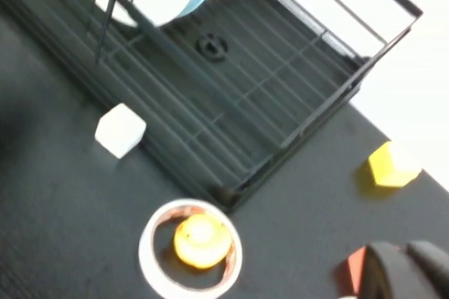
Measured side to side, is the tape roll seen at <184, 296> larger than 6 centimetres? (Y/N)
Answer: Y
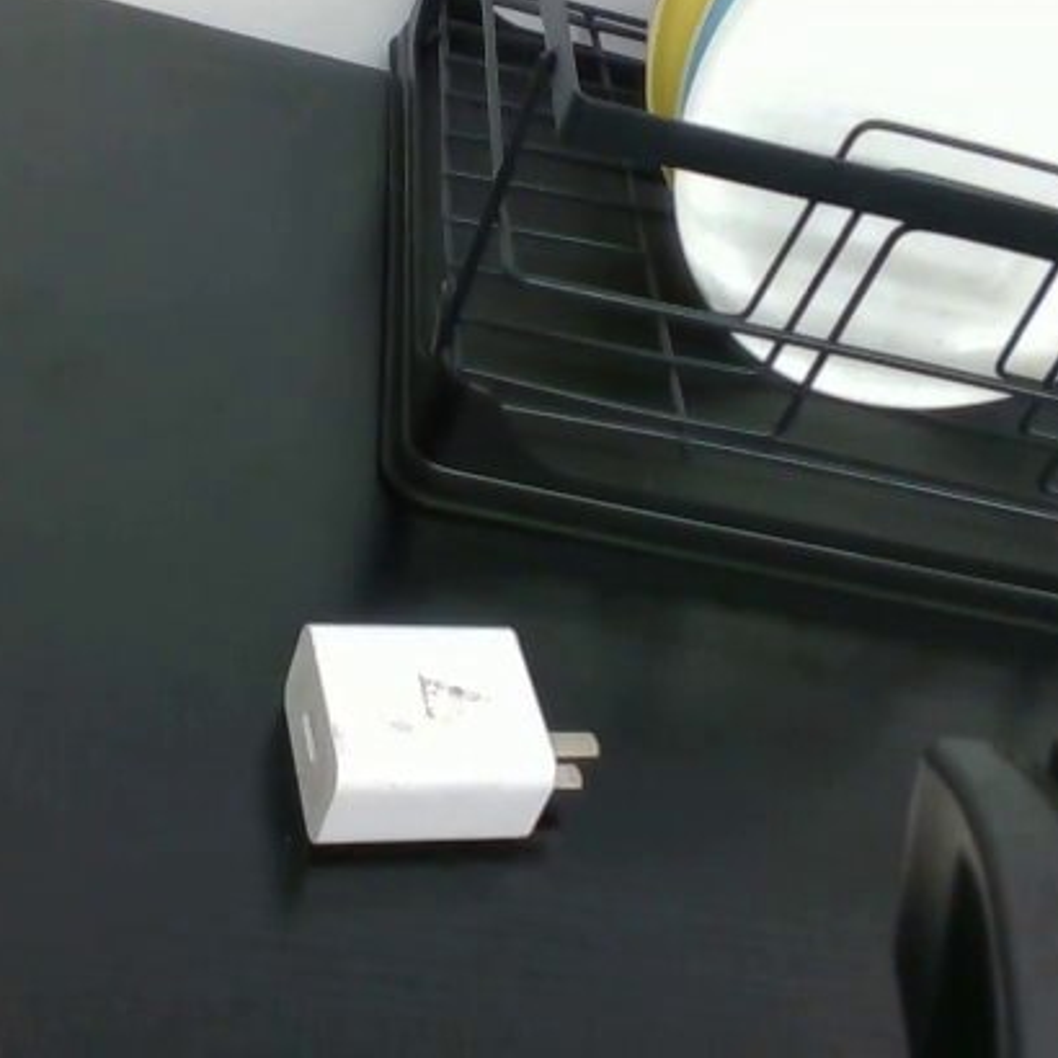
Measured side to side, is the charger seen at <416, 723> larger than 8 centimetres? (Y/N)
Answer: N
